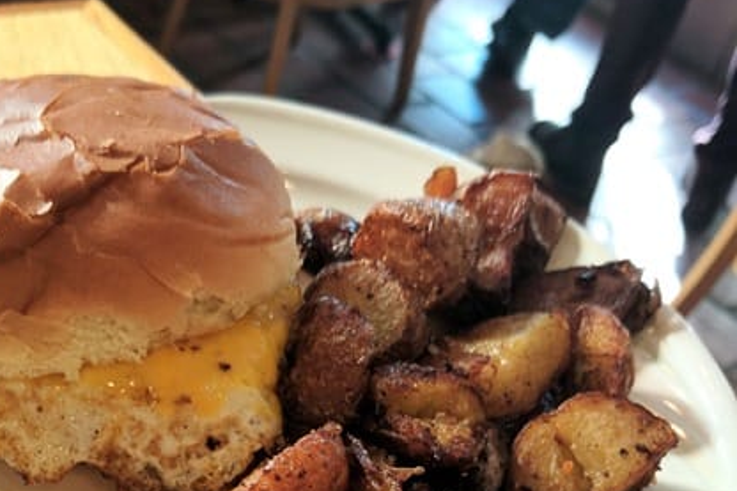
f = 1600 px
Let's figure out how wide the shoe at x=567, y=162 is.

0.11 m

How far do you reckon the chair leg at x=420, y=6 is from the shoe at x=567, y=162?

0.40 m

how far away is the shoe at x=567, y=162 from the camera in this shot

2.76 m

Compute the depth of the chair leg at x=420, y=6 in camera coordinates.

2.86 m

